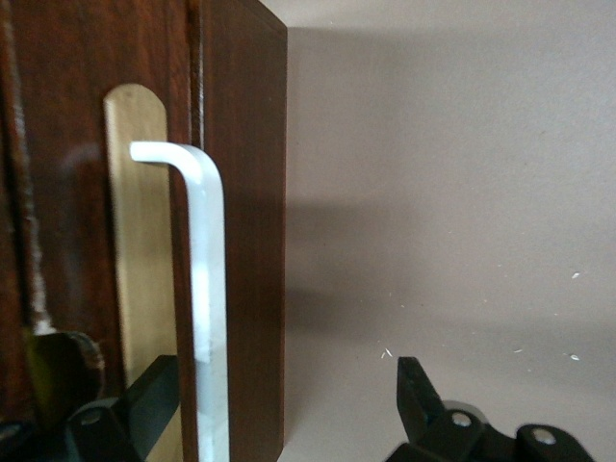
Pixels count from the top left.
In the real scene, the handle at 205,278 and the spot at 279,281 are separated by 15.6 centimetres, point to point.
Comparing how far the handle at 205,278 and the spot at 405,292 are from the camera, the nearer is the handle at 205,278.
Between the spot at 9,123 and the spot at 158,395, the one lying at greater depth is the spot at 158,395.
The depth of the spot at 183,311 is 17.3 centimetres.
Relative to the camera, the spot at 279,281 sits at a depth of 29.1 centimetres.
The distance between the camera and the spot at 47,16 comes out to 10.8 centimetres.
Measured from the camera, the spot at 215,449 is 15.1 centimetres away.
